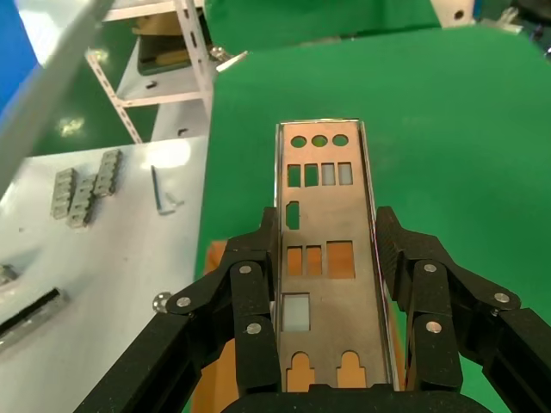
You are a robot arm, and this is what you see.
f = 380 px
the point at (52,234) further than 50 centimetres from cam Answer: yes
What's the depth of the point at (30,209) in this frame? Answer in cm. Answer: Maybe 71.5 centimetres.
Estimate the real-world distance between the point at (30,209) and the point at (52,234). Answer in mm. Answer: Roughly 90 millimetres in a straight line.
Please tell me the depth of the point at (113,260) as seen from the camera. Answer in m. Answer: Somewhere near 0.616 metres.
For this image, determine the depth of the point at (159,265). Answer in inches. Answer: Around 23.3 inches.
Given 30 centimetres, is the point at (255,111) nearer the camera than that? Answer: no
